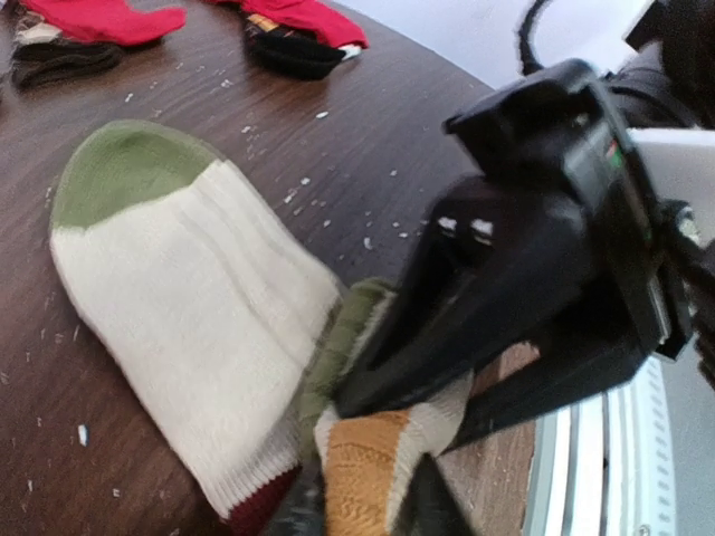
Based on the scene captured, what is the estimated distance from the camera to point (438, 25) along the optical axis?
20.25 inches

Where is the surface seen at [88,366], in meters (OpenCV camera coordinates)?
(-0.087, 0.028, 0.094)

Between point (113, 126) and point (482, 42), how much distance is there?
574 millimetres

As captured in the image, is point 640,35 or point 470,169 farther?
point 470,169

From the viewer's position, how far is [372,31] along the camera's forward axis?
0.422 m

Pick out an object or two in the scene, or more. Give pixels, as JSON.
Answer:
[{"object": "orange band", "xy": [359, 475]}]

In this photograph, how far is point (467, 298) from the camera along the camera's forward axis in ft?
0.267

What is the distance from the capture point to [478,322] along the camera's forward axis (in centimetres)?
8.1

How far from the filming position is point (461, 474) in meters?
0.078

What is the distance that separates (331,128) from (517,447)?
0.686ft

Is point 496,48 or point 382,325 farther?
point 496,48

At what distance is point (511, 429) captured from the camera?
0.149m

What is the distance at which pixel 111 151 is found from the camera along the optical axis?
0.120m

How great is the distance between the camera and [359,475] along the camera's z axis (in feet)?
0.232

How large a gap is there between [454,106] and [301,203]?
258 mm

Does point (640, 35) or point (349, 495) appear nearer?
point (349, 495)

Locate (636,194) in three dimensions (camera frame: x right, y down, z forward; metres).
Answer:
(0.065, -0.020, 0.074)

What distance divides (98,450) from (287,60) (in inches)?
10.09
